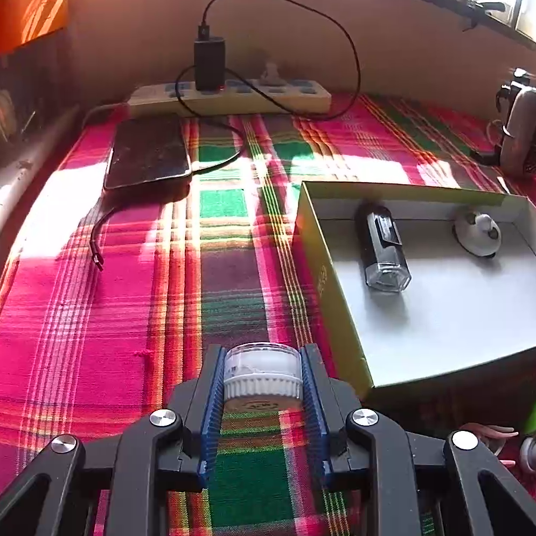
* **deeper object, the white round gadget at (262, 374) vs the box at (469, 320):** The box.
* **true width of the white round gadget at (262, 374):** 0.025m.
